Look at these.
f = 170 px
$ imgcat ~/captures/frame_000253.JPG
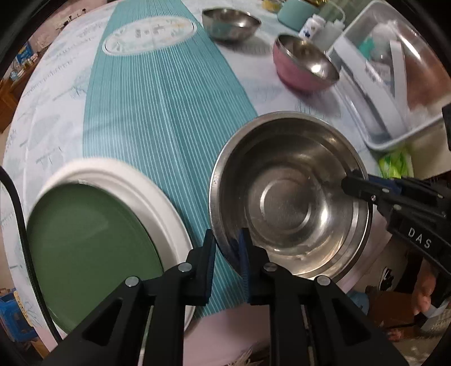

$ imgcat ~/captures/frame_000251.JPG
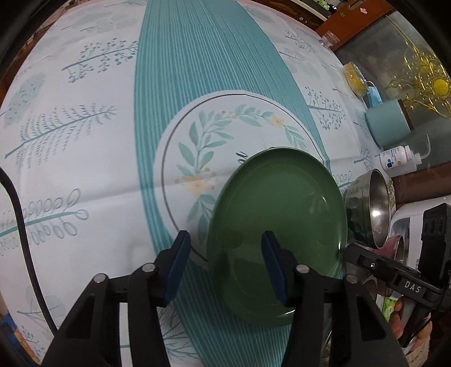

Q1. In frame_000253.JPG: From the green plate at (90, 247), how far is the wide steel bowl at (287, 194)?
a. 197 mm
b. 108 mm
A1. a. 197 mm

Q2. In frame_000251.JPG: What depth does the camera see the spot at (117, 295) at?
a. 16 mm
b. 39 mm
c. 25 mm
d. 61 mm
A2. d. 61 mm

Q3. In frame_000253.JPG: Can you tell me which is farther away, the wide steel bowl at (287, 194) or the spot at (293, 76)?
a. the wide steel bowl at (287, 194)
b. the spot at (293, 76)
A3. b. the spot at (293, 76)

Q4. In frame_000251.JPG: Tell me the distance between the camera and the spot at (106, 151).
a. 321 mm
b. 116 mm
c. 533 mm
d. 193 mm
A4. b. 116 mm

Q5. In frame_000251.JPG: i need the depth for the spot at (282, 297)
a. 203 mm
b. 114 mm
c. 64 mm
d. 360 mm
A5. c. 64 mm

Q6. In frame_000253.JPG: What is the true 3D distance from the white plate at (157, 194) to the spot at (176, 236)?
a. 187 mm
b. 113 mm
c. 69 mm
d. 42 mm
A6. d. 42 mm

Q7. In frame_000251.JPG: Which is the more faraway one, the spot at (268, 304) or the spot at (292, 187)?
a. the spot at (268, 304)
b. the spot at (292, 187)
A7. b. the spot at (292, 187)

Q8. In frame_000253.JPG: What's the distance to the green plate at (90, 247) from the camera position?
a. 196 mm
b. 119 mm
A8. b. 119 mm

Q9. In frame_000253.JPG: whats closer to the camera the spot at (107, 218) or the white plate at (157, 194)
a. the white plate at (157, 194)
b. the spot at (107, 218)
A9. b. the spot at (107, 218)

